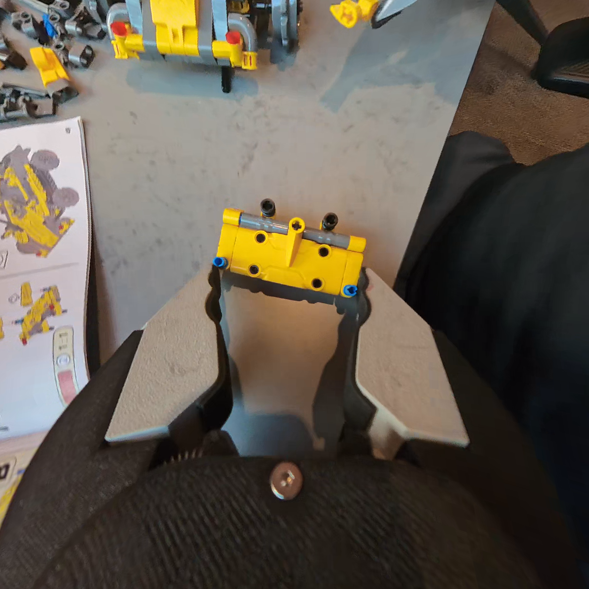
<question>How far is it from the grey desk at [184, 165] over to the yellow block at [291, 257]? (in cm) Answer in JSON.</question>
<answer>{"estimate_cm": 9.8}</answer>
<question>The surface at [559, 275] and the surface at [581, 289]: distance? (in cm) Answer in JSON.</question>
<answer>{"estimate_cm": 1.2}</answer>
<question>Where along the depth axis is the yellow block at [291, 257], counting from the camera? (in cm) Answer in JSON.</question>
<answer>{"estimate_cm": 13.1}</answer>
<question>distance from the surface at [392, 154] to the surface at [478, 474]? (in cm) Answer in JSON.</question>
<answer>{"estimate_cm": 17.1}</answer>
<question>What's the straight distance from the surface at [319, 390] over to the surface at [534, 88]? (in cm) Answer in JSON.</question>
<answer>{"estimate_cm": 149.8}</answer>
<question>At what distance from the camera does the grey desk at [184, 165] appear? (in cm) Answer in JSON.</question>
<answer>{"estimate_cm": 16.5}</answer>
